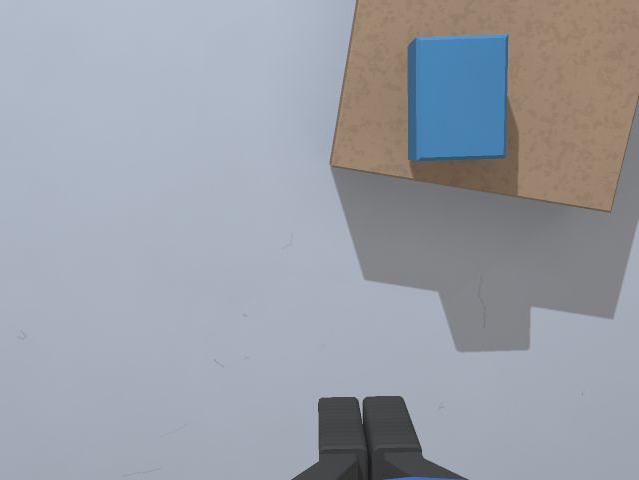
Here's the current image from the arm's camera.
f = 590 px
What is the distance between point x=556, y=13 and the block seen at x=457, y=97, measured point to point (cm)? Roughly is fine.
6
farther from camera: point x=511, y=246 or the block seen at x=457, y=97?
point x=511, y=246
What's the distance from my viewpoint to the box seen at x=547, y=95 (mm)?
244
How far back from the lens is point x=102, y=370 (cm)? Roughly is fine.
30
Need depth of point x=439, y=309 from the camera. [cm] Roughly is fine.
29
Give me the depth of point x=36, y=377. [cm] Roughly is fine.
30
